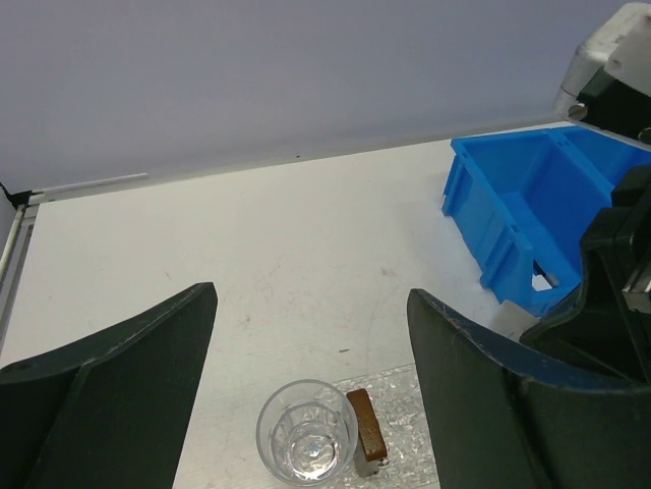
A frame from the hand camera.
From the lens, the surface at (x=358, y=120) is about 70.0 centimetres away.
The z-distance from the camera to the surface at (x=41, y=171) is 61.9 centimetres.
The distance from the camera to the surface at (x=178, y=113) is 60.5 centimetres.
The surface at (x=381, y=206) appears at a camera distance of 62.0 centimetres.
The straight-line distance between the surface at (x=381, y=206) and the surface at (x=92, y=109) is 44.5 centimetres.
